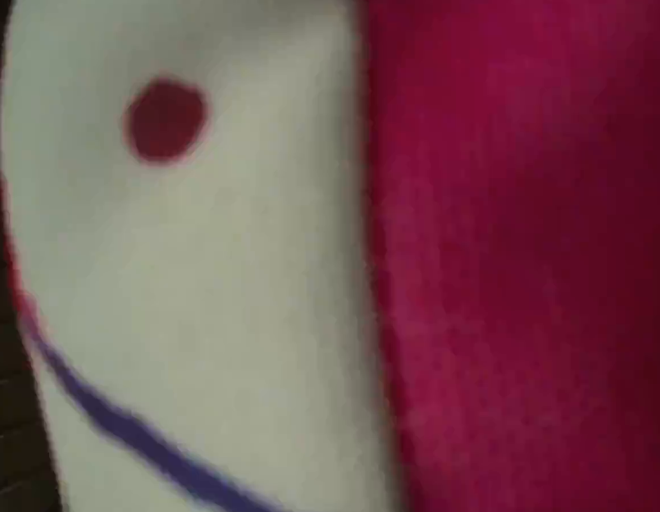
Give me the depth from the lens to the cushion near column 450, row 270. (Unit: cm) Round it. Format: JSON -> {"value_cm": 4}
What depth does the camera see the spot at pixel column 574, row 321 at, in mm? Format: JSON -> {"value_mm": 38}
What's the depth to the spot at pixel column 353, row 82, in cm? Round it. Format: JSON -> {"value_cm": 4}
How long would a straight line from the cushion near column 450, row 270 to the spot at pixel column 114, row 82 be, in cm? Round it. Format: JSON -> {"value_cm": 3}
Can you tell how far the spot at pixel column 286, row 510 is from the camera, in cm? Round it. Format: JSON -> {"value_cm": 4}
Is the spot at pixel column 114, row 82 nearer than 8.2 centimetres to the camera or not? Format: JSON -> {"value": true}
